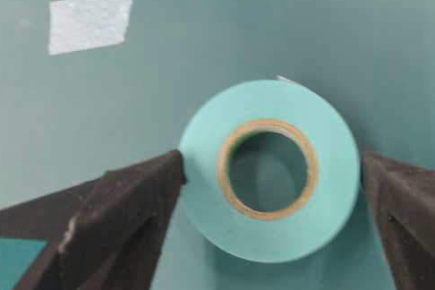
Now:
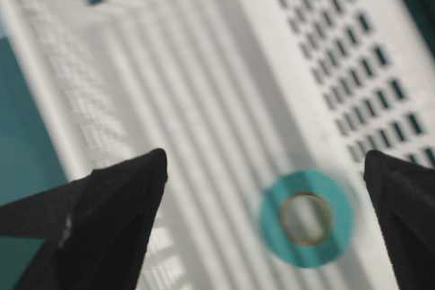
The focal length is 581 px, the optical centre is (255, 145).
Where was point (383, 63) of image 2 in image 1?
out of view
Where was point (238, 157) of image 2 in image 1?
out of view
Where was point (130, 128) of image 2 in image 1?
out of view
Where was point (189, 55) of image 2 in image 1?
out of view
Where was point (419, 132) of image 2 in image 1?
out of view
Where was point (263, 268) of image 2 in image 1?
out of view
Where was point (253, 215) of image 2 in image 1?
out of view
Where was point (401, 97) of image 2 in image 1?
out of view
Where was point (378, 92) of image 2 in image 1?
out of view
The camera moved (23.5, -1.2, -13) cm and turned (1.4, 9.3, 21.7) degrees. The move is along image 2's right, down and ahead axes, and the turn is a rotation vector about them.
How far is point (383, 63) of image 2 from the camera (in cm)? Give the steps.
In image 1: out of view, so can't triangulate
Depth by eye ~ 24.8 cm
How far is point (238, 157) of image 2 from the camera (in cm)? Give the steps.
In image 1: out of view, so can't triangulate
Depth by eye ~ 33.1 cm
